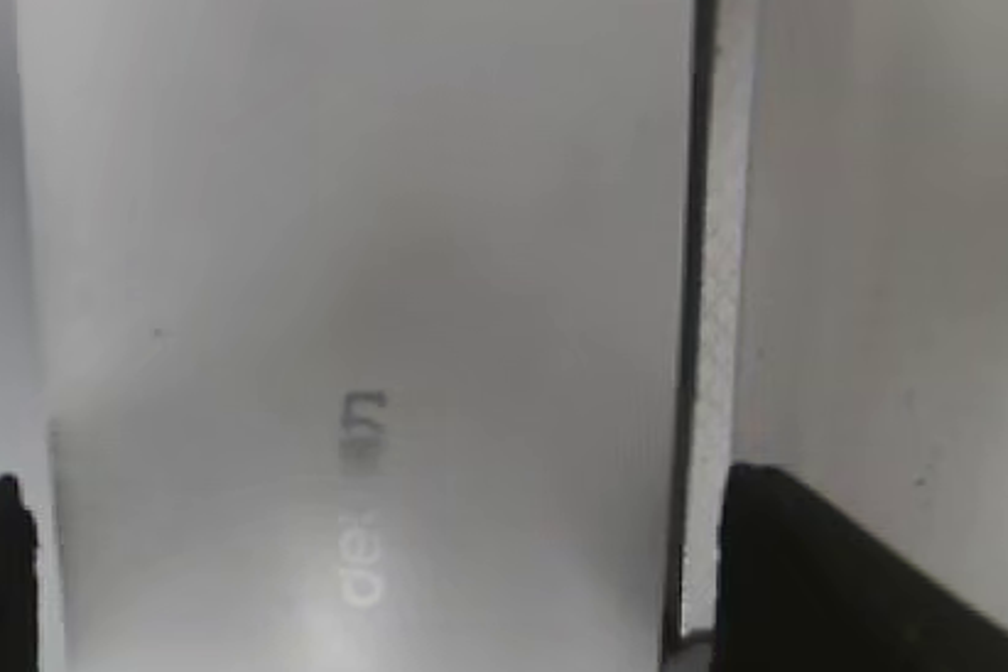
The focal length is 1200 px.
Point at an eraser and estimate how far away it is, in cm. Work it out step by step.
Pixel: (354, 248)
Edges: (48, 362), (683, 337)
Span in the image = √((683 − 48)² + (362 − 337)²) = 635 px
Actual span ≈ 6.1 cm
Distance from the camera = focal length × actual span / span in the image = 1200 × 6.1 / 635 = 11.5 cm
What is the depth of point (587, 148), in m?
0.11
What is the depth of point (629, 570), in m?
0.12
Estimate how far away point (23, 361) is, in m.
0.15
